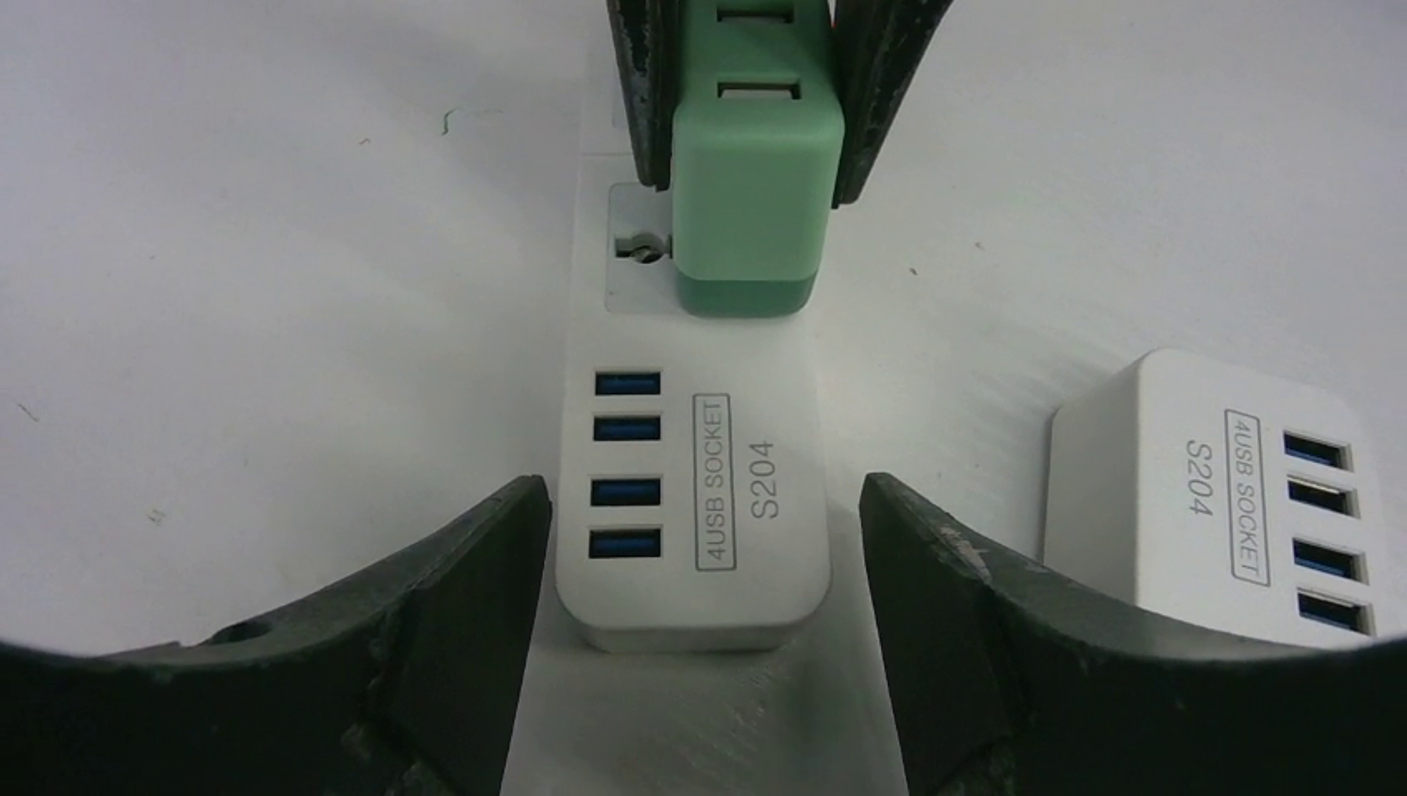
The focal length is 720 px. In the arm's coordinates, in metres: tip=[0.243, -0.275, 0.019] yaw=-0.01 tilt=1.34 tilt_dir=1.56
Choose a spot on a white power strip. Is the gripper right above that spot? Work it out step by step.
White power strip: at (691, 490)
Going straight down, the gripper lands at: (705, 490)
Offset right in the image ≈ -0.003 m
Offset up in the image ≈ -0.007 m
Image right, in the arm's axes = (cos(yaw), sin(yaw)) = (cos(-0.01), sin(-0.01)) = (1.000, -0.010)
Image up, in the arm's axes = (-sin(yaw), cos(yaw)) = (0.010, 1.000)
Move = offset right × image right + offset up × image up = -0.003 × (1.000, -0.010) + (-0.007) × (0.010, 1.000) = (-0.003, -0.007) m
New position = tip + move = (0.243, -0.275) + (-0.003, -0.007) = (0.240, -0.282) m
Length of the move = √((-0.003)² + (-0.007)²) = 0.008 m
Lined up (within 0.02 m)? 0.008 < 0.02, so yes
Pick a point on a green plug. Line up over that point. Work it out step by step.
Green plug: at (759, 120)
Going straight down, the gripper lands at: (705, 490)
Offset right in the image ≈ 0.009 m
Offset up in the image ≈ 0.033 m
Image right, in the arm's axes = (cos(yaw), sin(yaw)) = (cos(-0.01), sin(-0.01)) = (1.000, -0.010)
Image up, in the arm's axes = (-sin(yaw), cos(yaw)) = (0.010, 1.000)
Move = offset right × image right + offset up × image up = 0.009 × (1.000, -0.010) + 0.033 × (0.010, 1.000) = (0.009, 0.033) m
New position = tip + move = (0.243, -0.275) + (0.009, 0.033) = (0.252, -0.242) m
Length of the move = √(0.009² + 0.033²) = 0.034 m
Lined up before the move (within 0.02 m)? 0.034 ≥ 0.02, so no
